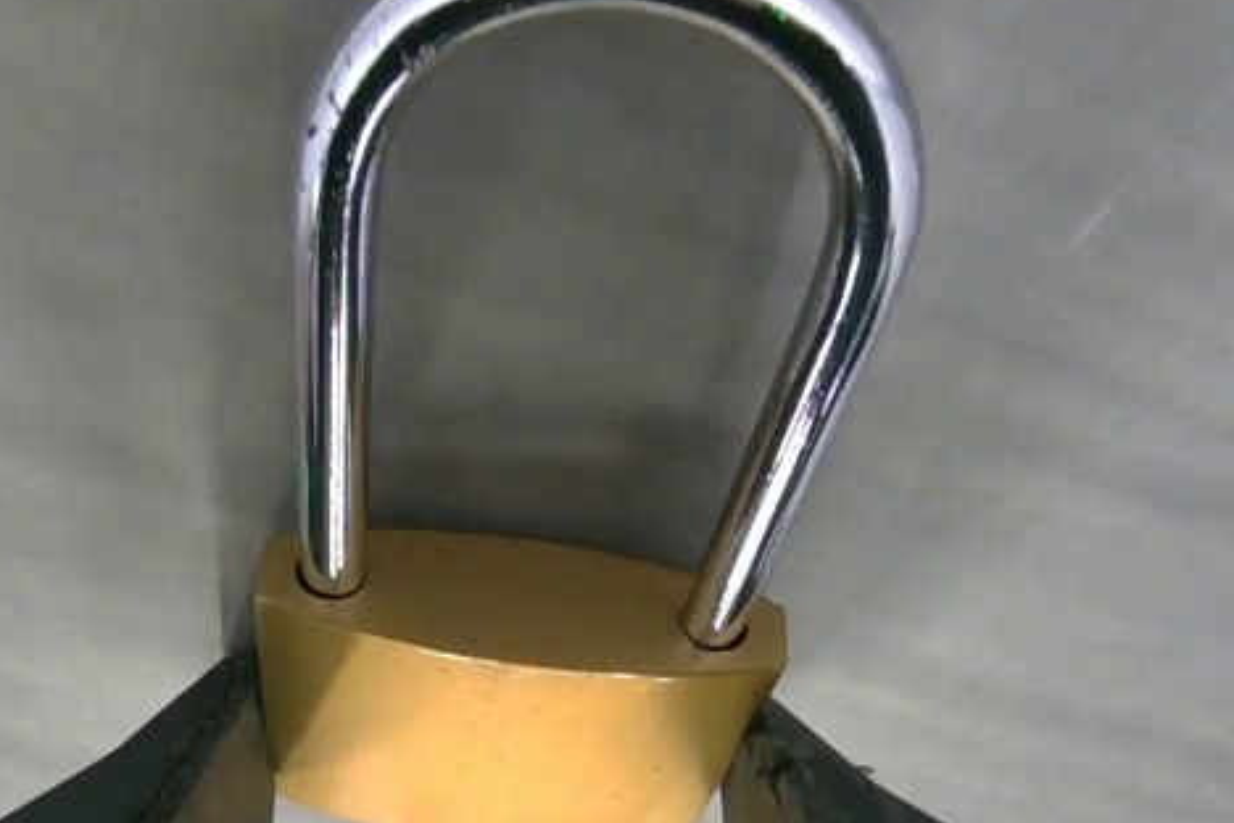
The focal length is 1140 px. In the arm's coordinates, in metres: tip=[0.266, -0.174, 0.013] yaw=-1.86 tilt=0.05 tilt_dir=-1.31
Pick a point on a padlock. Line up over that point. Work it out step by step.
Padlock: at (512, 684)
Where the gripper would land: (516, 716)
Offset right in the picture ≈ -0.001 m
Offset up in the picture ≈ 0.027 m
Picture right, in the arm's axes = (cos(yaw), sin(yaw)) = (cos(-1.86), sin(-1.86)) = (-0.285, -0.958)
Picture up, in the arm's axes = (-sin(yaw), cos(yaw)) = (0.958, -0.285)
Move = offset right · picture right + offset up · picture up = -0.001 · (-0.285, -0.958) + 0.027 · (0.958, -0.285) = (0.026, -0.007) m
Target = tip + move = (0.266, -0.174) + (0.026, -0.007) = (0.292, -0.181) m
Distance to move = √(0.026² + (-0.007)²) = 0.027 m
Lined up before the move (within 0.02 m)? 0.027 ≥ 0.02, so no
